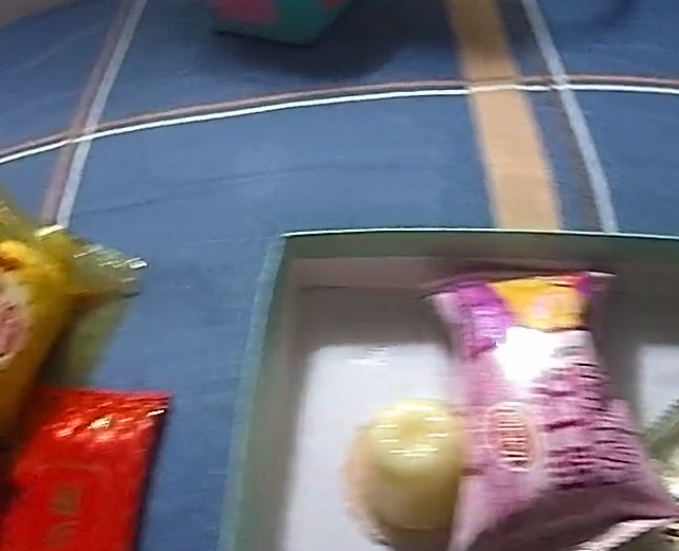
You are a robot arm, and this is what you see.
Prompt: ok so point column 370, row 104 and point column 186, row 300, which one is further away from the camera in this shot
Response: point column 370, row 104

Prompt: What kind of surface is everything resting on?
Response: A blue cloth with crossing stripes.

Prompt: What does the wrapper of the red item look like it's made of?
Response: Shiny plastic or foil.

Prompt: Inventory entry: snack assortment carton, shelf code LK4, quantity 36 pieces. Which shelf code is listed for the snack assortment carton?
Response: The listed shelf code is LK4.

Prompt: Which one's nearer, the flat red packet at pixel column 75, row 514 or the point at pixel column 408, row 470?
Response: the point at pixel column 408, row 470

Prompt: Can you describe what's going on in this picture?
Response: A shallow open box with a pale inside sits on a blue striped cloth, holding a pinkish-purple packet and a small pale yellow, rounded item. To the left are a shiny red packet and a yellow one, and part of a teal and pink object shows at the top. The picture is somewhat blurry.

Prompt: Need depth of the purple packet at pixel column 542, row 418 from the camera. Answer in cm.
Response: ~15.8 centimeters

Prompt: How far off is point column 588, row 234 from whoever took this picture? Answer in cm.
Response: ~20.8 centimeters

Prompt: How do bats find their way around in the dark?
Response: Many bats use echolocation, making high-pitched calls and listening for the echoes.

